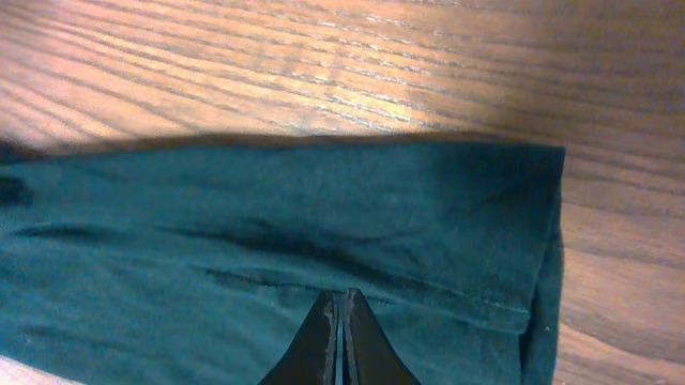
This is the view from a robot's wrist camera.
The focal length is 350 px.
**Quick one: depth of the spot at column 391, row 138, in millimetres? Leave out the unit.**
153

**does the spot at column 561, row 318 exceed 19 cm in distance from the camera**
No

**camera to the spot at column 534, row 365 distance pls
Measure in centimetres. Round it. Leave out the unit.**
15

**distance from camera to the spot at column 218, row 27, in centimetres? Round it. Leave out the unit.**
17

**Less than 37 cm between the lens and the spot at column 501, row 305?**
Yes

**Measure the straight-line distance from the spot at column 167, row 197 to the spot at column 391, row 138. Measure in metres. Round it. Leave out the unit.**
0.13

